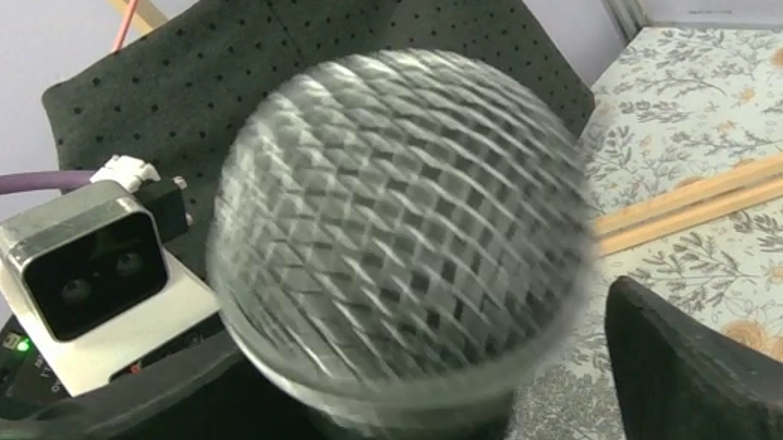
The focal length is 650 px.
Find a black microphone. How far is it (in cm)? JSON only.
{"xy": [400, 246], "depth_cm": 7.5}
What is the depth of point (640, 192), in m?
0.680
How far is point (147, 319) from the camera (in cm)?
23.1
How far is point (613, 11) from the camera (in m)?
0.911
